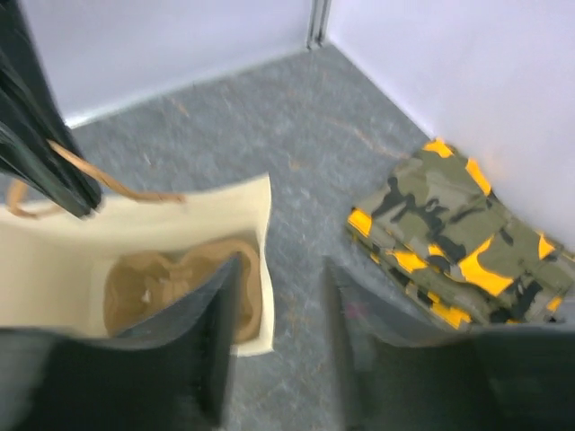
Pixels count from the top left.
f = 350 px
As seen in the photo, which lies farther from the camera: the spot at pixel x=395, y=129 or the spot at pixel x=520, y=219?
the spot at pixel x=395, y=129
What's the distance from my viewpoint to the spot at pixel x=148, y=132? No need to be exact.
62 cm
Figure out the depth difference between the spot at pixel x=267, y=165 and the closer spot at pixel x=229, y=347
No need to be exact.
49 cm
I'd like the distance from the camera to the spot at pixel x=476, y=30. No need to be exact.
52 cm
